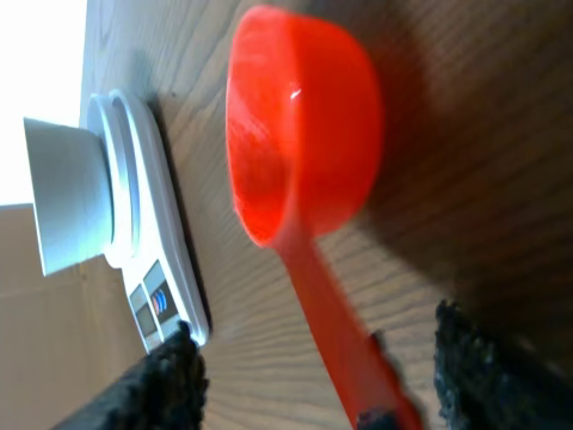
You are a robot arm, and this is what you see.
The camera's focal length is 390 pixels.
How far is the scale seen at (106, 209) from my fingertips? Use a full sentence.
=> The distance separating the scale seen at (106, 209) from the fingertips is 232 millimetres.
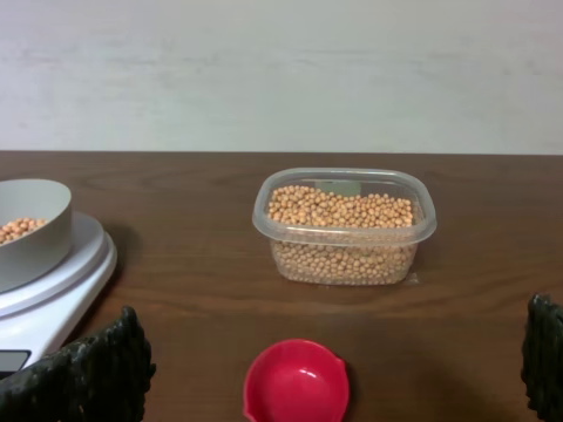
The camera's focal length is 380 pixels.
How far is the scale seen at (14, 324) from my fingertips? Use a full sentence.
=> The distance separating the scale seen at (14, 324) from the fingertips is 304 millimetres.
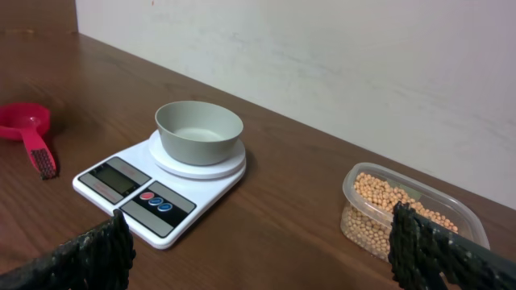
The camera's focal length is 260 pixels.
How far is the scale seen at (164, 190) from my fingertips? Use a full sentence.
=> The distance separating the scale seen at (164, 190) from the fingertips is 253 millimetres.
